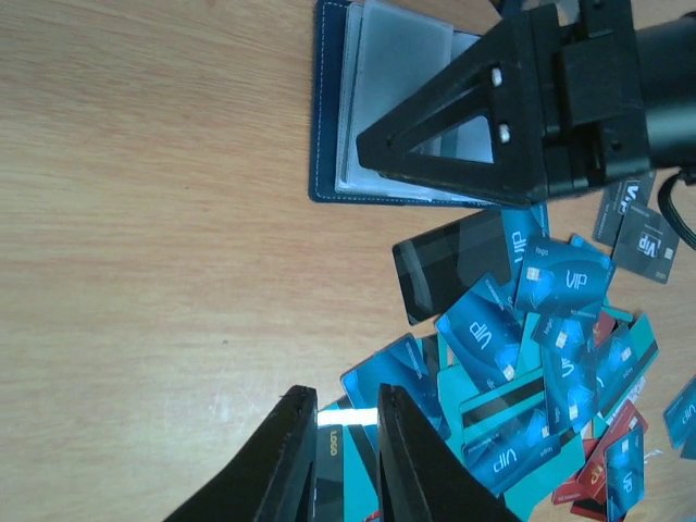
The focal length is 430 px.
1. If the red card located at (593, 475) tows the blue card located at (482, 331) behind it, which way is the pair heading in the image, left or right?
right
2. Counting objects from the left edge of the photo, would the blue card located at (482, 331) be counted before the red card located at (593, 475)?
yes
3. In standard image coordinates, where y grows downward, which of the black VIP credit card located at (629, 190) or the blue card located at (482, 331) has the larger y value?
the blue card
4. If the photo were read like a map with north at the top, which of the red card located at (593, 475) or the blue card located at (482, 331) would be further south?
the red card
